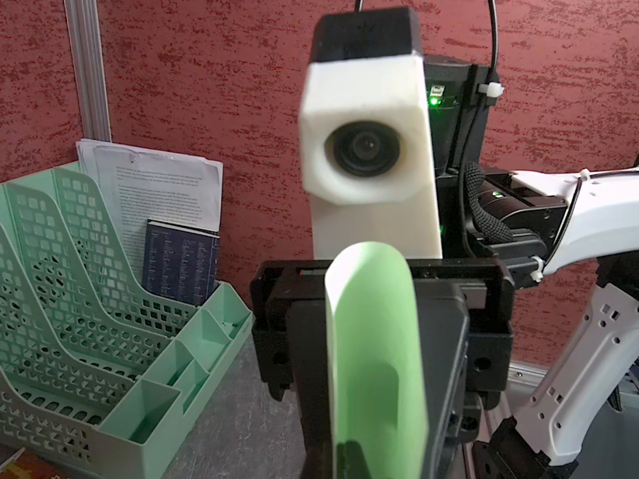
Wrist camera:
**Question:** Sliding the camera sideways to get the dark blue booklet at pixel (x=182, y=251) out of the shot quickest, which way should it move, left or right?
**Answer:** right

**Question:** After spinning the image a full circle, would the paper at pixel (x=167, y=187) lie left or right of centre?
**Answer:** left

